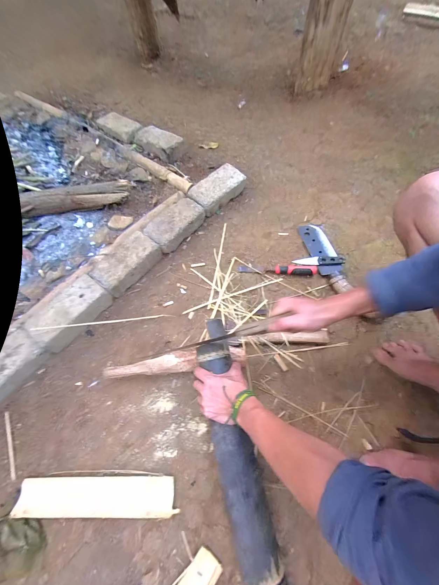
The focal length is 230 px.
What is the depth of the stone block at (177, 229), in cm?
79.0
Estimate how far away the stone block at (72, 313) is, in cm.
65.8
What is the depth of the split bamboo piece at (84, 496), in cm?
49.1
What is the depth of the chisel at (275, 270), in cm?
72.0
